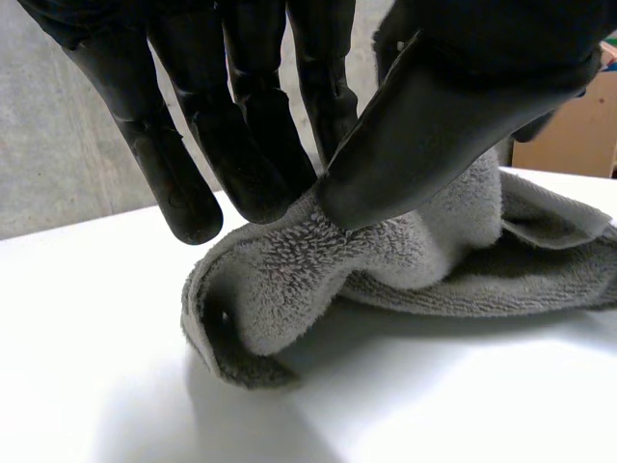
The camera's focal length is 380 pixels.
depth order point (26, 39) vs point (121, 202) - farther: point (121, 202)
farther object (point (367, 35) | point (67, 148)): point (367, 35)
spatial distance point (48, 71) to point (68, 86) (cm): 2.9
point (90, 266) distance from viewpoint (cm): 47.9
